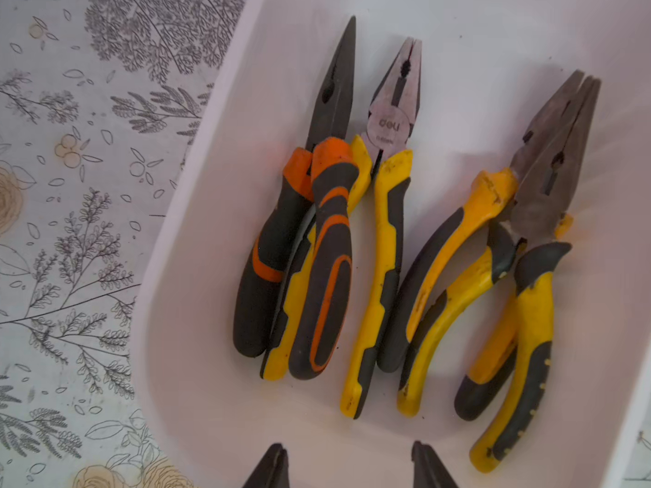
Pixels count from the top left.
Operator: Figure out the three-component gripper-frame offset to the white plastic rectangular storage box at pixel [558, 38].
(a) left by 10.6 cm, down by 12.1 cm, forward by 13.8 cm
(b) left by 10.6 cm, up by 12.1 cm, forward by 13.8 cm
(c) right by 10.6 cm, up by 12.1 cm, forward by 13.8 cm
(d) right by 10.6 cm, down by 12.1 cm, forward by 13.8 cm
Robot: c
